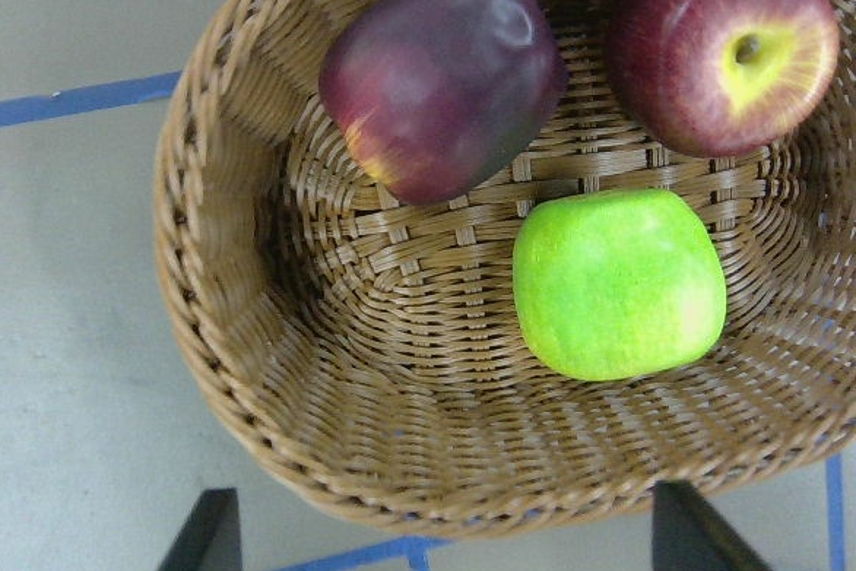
Robot, how far forward along the gripper's axis is the wicker basket near 257,342 from your fingertips?
1) 4 inches 2) 9 inches
=> 1
Which way to the wicker basket near 257,342 from the tool tip, left or right?
1) right 2) left
=> 2
How far forward along the tool axis does the maroon apple near 438,76 sit relative to the gripper's fingertips?
1) 3 inches 2) 4 inches
=> 1
My hand camera: how far up or down to the maroon apple near 438,76 from my aim?
1) down 4 inches 2) up 4 inches
=> 2
